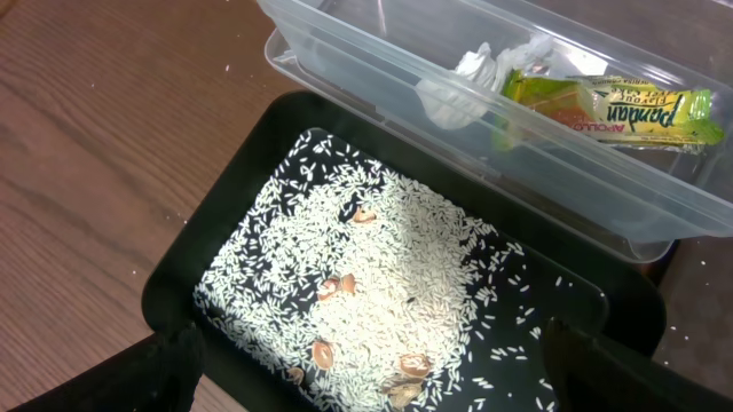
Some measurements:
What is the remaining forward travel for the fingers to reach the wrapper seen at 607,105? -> Around 184 millimeters to go.
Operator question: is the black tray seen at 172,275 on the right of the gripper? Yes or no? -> no
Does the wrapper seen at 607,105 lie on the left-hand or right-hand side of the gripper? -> Easy: right.
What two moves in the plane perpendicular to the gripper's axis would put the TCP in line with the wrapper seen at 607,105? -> The gripper should go 161 millimeters right and 24 millimeters up.
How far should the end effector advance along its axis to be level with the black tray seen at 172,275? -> Around 135 millimeters forward.
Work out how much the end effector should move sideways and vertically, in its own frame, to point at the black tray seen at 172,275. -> It's 134 millimeters left and 81 millimeters down.
